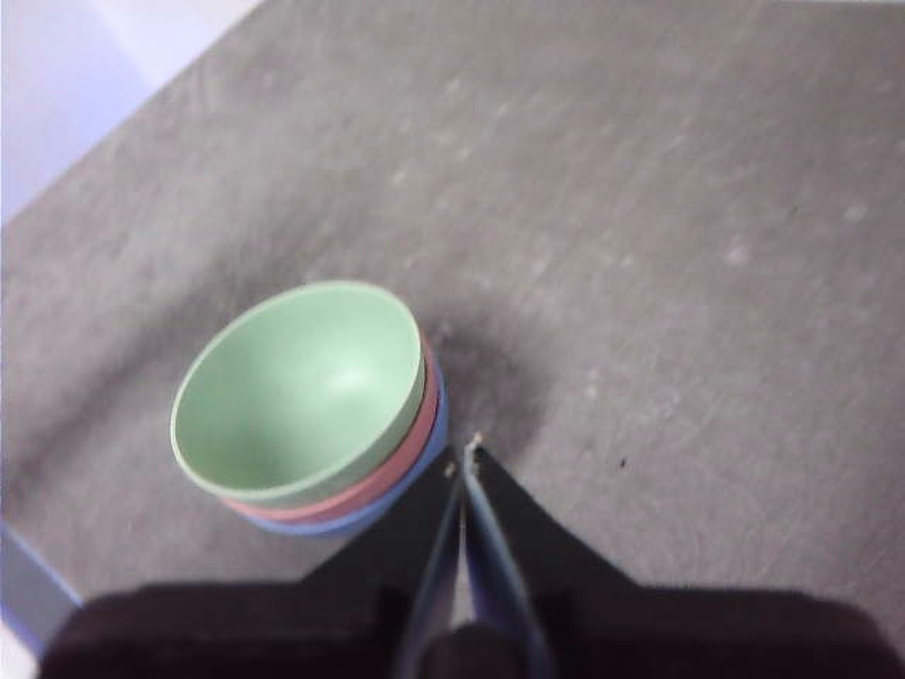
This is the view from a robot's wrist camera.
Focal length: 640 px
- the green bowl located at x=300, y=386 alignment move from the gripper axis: 0.114 meters left and 0.122 meters down
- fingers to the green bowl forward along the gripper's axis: 0.290 meters
